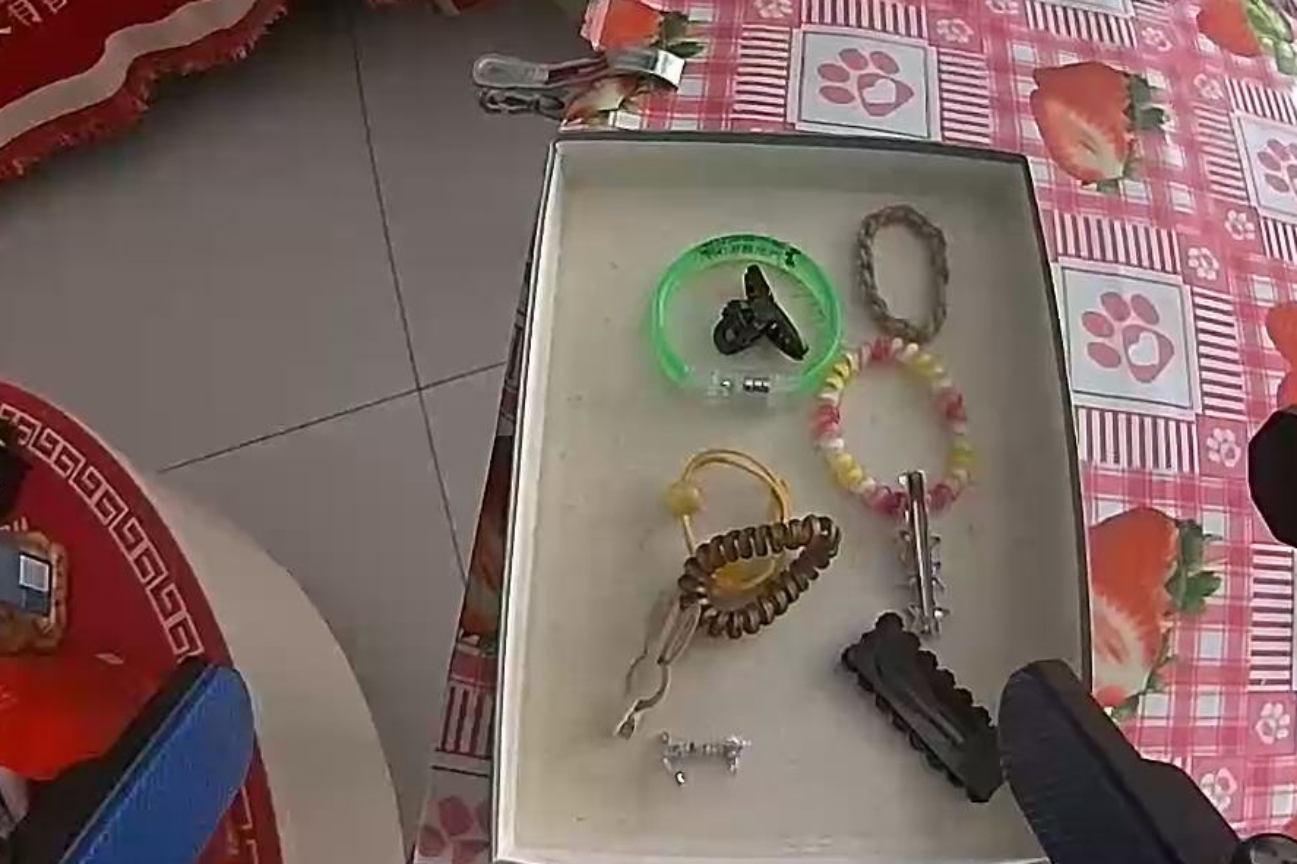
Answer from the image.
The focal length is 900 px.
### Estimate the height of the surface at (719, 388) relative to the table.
around 0.7 in

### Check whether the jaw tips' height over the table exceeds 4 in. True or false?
true

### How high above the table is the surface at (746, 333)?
around 0.8 in

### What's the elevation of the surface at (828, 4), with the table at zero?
around 0.0 in

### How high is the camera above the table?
around 13.5 in

